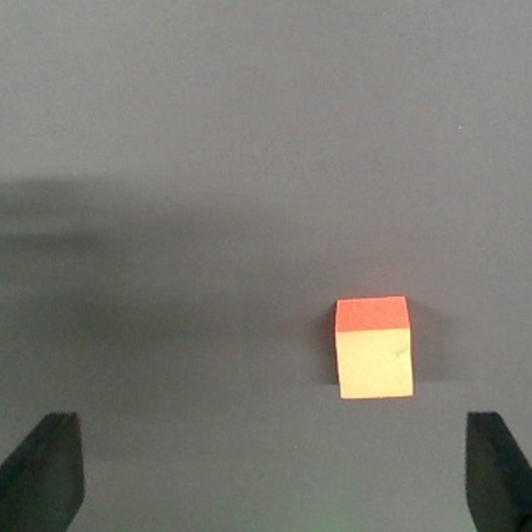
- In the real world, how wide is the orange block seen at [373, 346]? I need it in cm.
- 6.2 cm
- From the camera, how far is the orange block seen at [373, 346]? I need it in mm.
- 536 mm
